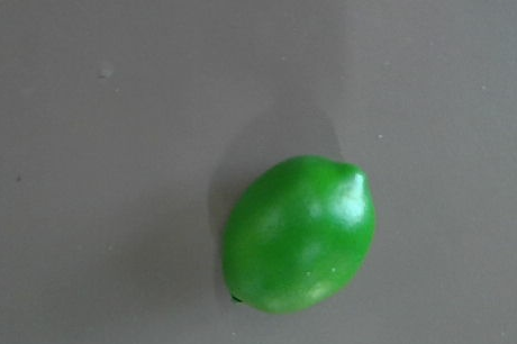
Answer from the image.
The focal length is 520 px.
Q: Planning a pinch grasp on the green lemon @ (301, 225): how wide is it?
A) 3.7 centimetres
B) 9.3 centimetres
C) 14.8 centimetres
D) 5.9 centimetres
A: D
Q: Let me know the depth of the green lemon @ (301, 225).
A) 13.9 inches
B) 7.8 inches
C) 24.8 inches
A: B
